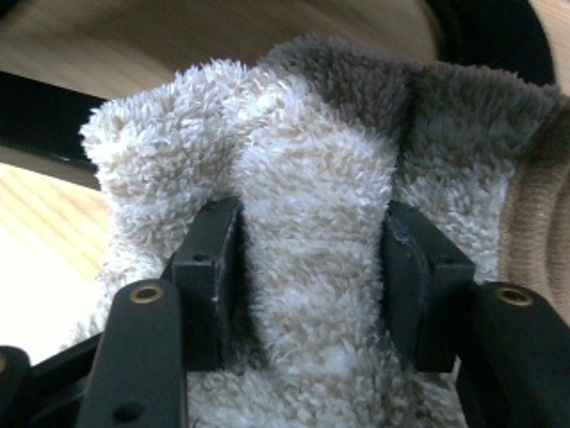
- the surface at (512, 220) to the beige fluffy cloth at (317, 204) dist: 2in
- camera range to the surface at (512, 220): 4in
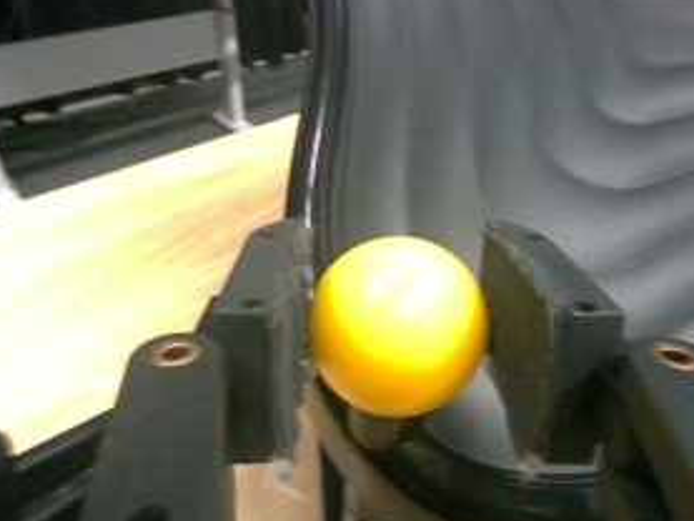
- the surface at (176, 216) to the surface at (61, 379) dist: 6in
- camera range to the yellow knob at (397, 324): 3in
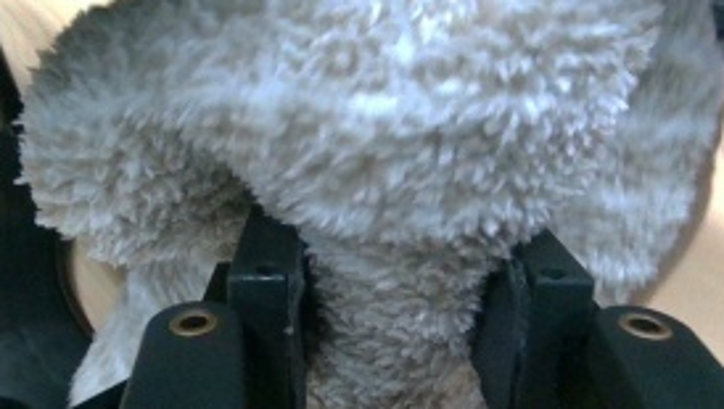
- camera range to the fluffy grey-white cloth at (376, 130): 3in
